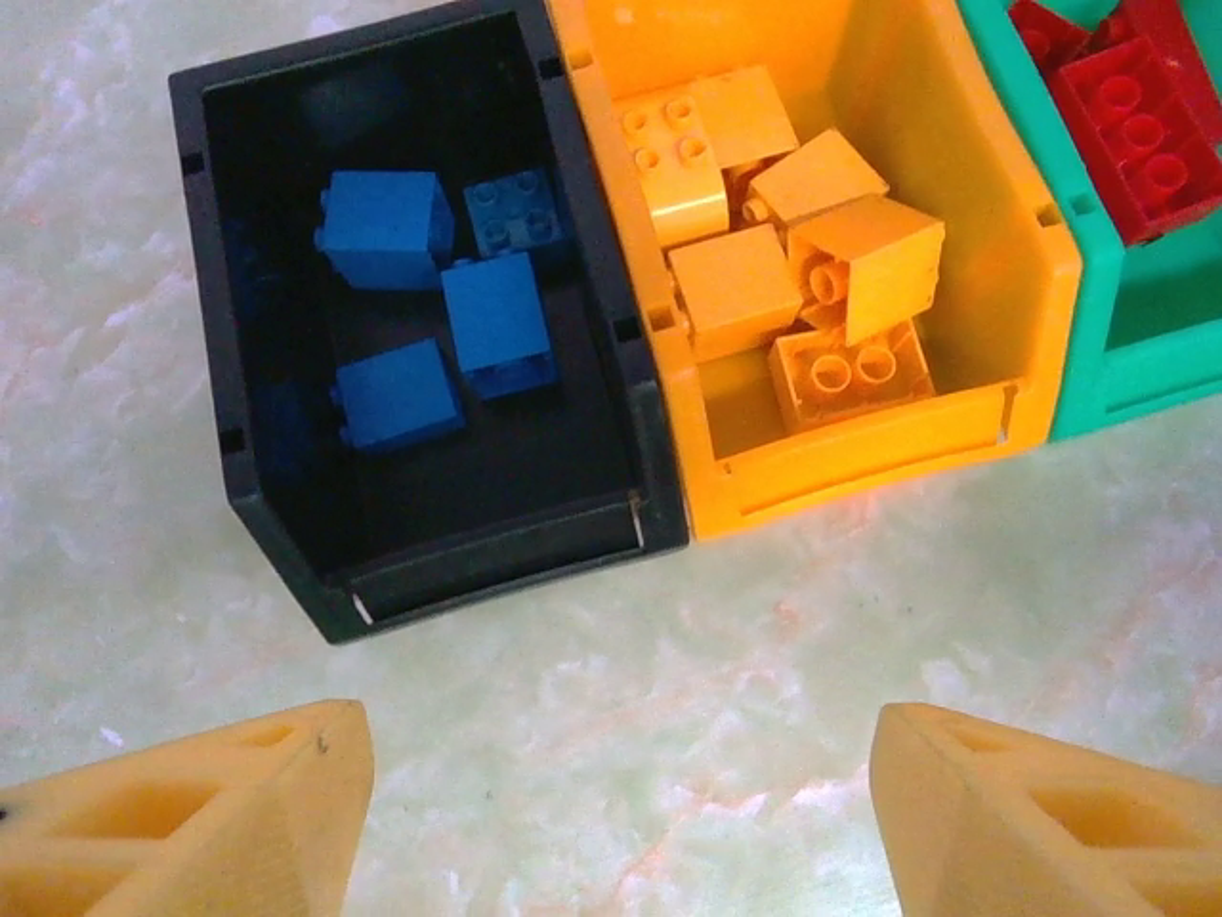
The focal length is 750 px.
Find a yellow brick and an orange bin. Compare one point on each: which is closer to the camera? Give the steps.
Yellow brick: at (867, 253), depth ≈ 23.0 cm
Orange bin: at (888, 75), depth ≈ 25.8 cm
Compare the depths: 23.0 < 25.8
Closer to the camera: yellow brick
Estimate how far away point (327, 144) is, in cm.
26.3
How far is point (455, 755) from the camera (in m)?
0.257
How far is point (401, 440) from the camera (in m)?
0.272
